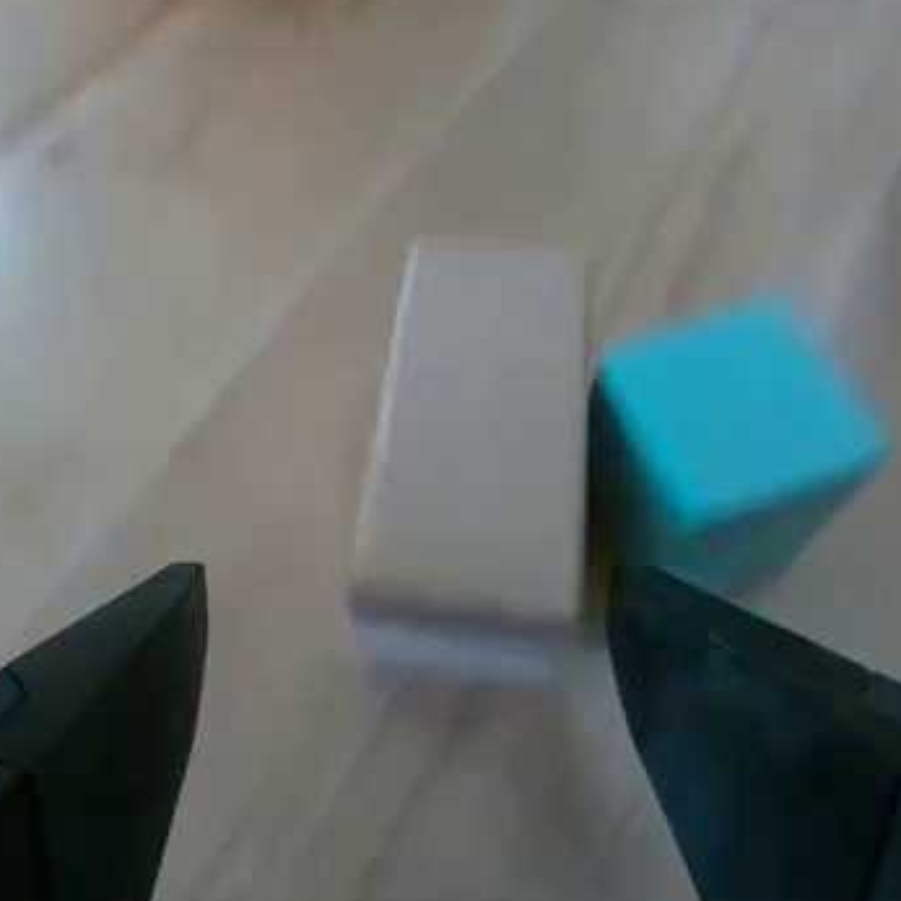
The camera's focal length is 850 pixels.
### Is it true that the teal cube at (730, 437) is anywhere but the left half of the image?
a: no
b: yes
b: yes

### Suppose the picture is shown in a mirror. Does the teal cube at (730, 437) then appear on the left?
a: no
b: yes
b: yes

